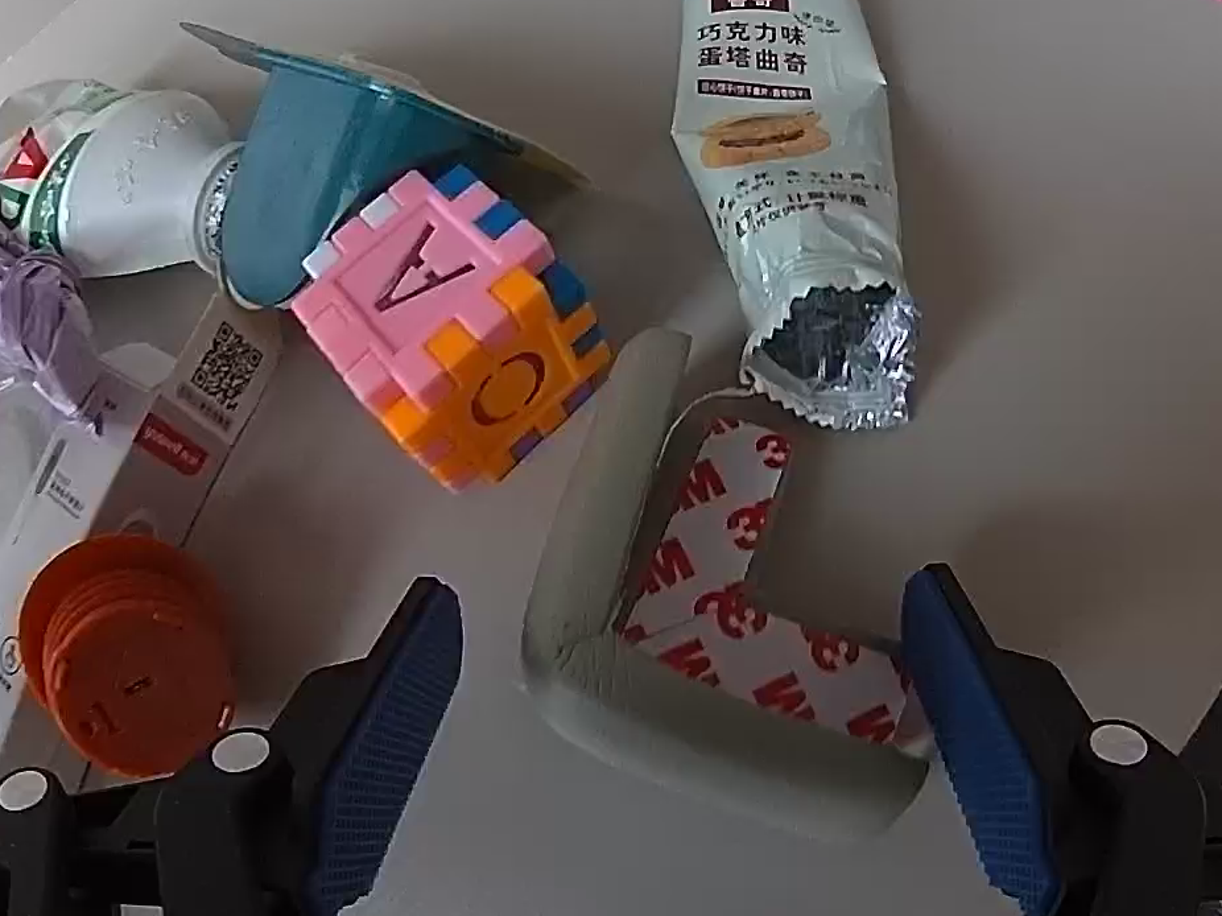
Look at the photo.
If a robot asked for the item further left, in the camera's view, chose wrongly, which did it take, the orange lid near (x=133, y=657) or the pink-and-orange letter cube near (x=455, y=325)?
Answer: the pink-and-orange letter cube
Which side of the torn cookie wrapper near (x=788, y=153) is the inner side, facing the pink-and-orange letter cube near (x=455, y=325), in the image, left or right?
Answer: left
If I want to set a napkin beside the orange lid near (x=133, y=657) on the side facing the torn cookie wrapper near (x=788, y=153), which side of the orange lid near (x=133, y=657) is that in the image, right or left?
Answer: right
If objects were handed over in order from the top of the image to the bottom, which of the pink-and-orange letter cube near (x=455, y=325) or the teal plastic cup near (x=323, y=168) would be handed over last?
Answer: the pink-and-orange letter cube
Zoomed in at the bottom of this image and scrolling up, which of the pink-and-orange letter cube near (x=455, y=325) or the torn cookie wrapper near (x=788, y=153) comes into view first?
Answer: the pink-and-orange letter cube
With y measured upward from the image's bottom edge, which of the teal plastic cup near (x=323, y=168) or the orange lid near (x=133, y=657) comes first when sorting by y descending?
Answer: the teal plastic cup
